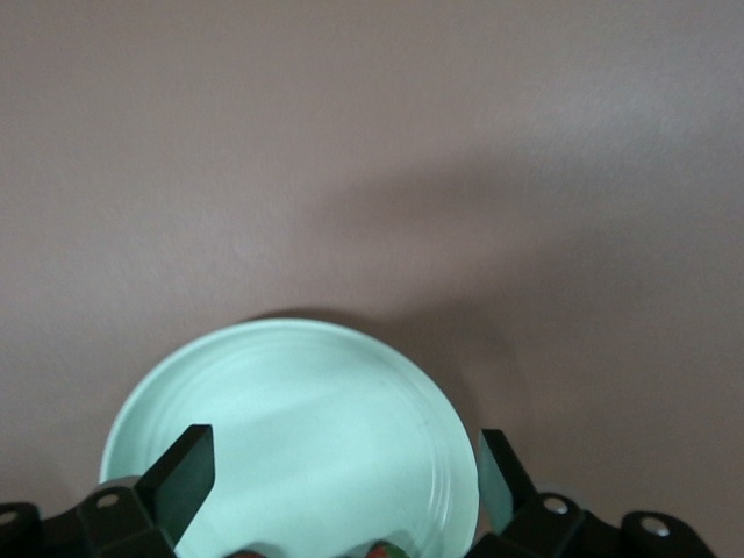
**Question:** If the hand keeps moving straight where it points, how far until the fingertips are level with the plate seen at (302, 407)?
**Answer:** 8.5 cm

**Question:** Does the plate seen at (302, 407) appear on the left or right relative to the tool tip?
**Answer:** left

